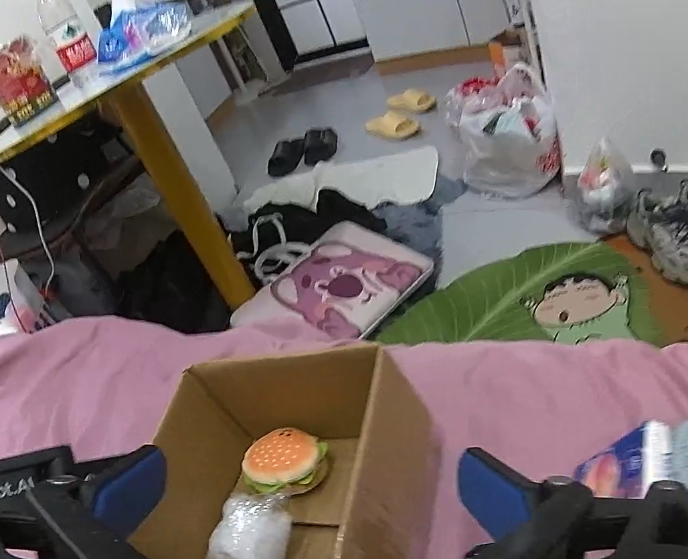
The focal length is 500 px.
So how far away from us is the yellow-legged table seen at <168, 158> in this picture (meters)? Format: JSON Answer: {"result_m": 0.892}
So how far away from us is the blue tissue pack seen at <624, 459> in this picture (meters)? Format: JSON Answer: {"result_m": 0.230}
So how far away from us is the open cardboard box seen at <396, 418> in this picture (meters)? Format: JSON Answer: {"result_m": 0.261}
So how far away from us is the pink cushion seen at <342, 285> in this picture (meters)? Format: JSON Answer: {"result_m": 1.054}
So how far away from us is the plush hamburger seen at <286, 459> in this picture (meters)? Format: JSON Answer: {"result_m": 0.313}
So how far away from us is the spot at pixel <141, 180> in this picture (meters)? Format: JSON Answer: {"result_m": 1.449}
